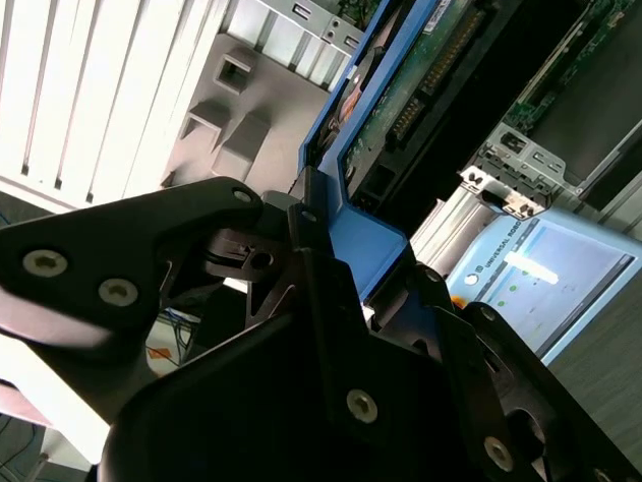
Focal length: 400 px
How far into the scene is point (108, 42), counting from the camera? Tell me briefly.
The photo places point (108, 42) at a depth of 16.3 in.
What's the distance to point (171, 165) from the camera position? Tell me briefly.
In camera coordinates, point (171, 165) has a depth of 18.8 in.
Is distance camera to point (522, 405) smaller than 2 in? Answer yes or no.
No.
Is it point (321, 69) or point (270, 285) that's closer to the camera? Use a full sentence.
Looking at point (321, 69) and point (270, 285), the camera sits closer to point (270, 285).
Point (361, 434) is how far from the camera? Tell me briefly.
In camera coordinates, point (361, 434) has a depth of 2.4 in.
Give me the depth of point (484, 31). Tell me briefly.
The z-distance from the camera to point (484, 31) is 4.5 in.
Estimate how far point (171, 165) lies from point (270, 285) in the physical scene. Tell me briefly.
From point (270, 285) to point (171, 165) it is 16.3 in.
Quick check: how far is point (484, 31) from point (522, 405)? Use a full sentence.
Measured in 3D, the distance from point (484, 31) to point (522, 405) is 4.0 in.
